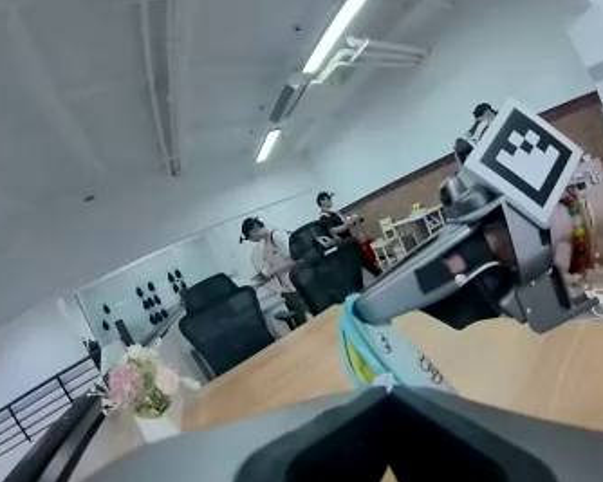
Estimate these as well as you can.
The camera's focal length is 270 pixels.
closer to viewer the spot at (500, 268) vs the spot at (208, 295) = The spot at (500, 268)
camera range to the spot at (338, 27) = 2.18 m
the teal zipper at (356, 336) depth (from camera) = 0.19 m
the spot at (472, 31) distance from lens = 2.27 m
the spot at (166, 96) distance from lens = 3.12 m
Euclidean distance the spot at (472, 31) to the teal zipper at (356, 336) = 3.74 m
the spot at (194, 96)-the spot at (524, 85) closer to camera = The spot at (524, 85)
